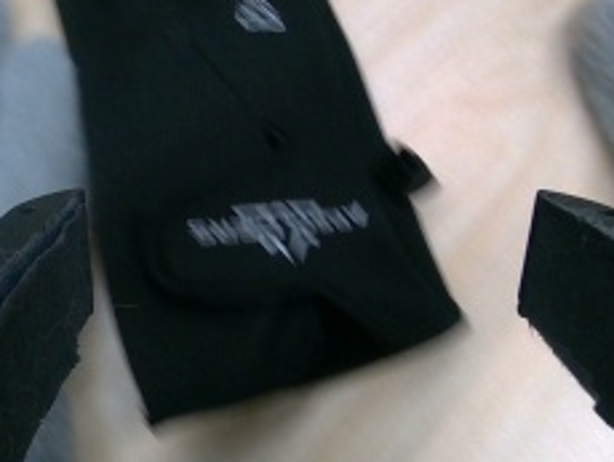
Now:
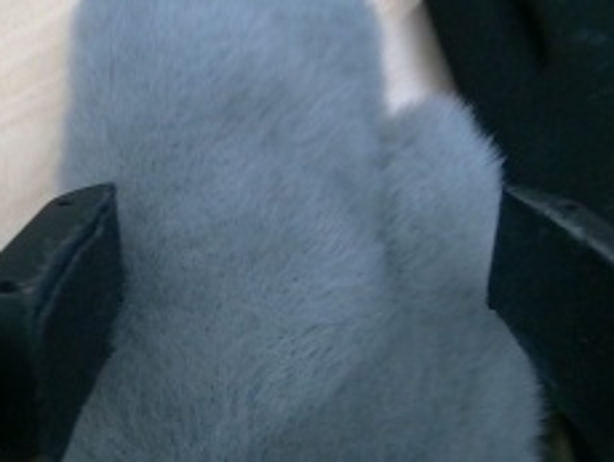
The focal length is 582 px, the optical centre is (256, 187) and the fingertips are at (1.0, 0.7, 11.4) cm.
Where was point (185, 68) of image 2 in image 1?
out of view
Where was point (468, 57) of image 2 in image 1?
[68, 9]
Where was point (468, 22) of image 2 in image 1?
out of view
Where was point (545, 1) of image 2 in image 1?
out of view
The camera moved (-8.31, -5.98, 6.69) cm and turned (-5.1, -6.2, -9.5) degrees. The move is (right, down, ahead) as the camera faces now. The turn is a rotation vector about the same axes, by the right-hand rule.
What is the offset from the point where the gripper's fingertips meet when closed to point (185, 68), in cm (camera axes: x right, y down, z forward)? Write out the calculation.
In image 1: out of view, so can't triangulate
Depth: about 11.6 cm
Right of the camera = (x - centre x) * depth / focal length = (185 - 256) * 11.6 / 582 = -1.4 cm
Down from the camera = (y - centre y) * depth / focal length = (68 - 187) * 11.6 / 582 = -2.4 cm
From the fingertips = (right, down, depth) - fingertips = (-1.4, -2.4, 11.6) - (1.0, 0.7, 11.4) = (-2.4, -3.1, 0.2) cm
Would closing now pinch that exact spot? no
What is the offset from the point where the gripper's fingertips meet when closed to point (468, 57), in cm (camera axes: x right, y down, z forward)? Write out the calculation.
In image 1: (68, 9)
Lens distortion: small
Corrected for the turn = (68, 9) rotated by (5.1, 6.2, 9.5) degrees = (166, -68)
Disparity in x = 166 - 468 = -302 px
Pixels from centre = 166 - 256 = -90 px
Depth = (focal length * move right - pixels from centre * move ahead) / disparity = (582 * (-8.31) - (-90) * 6.69) / (-302) = (-4836.42 - (-602.1)) / (-302) = -4234.32 / (-302) = 14.0 cm
Right of the camera = (x - centre x) * depth / focal length = (468 - 256) * 14.0 / 582 = 5.1 cm
Down from the camera = (y - centre y) * depth / focal length = (57 - 187) * 14.0 / 582 = -3.1 cm
From the fingertips = (right, down, depth) - fingertips = (5.1, -3.1, 14.0) - (1.0, 0.7, 11.4) = (4.1, -3.8, 2.6) cm
Would closing now pinch that exact spot? no
